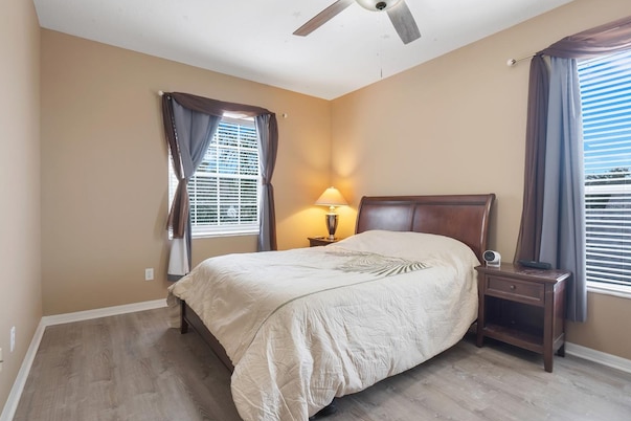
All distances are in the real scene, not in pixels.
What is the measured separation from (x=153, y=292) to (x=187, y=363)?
1469 millimetres

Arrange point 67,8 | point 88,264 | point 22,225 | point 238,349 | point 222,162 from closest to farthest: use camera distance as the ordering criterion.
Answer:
point 238,349
point 22,225
point 67,8
point 88,264
point 222,162

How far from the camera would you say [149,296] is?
3433mm

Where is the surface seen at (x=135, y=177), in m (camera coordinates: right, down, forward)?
(-1.88, -0.34, 3.32)

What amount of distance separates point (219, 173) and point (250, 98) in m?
1.03

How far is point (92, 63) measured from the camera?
3.06 metres

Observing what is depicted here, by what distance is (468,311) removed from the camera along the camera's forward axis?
8.32ft

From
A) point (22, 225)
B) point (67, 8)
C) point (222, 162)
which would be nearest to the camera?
point (22, 225)

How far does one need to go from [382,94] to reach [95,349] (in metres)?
3.90

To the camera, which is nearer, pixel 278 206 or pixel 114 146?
pixel 114 146

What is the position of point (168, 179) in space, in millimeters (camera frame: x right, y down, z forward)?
(-1613, -341, 3511)

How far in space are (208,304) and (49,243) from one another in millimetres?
1863

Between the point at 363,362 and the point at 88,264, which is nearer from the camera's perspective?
the point at 363,362

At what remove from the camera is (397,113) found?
12.6 feet

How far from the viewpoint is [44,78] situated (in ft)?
9.36

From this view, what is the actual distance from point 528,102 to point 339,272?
2108 mm

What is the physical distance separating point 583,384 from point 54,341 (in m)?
3.82

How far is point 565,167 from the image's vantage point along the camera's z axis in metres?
2.45

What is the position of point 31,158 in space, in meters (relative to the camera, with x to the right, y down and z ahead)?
(-2.23, -0.41, 2.49)

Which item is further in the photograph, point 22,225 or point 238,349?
point 22,225

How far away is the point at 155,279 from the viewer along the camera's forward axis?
3.47 metres

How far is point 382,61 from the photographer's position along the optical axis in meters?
3.51

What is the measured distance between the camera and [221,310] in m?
2.04
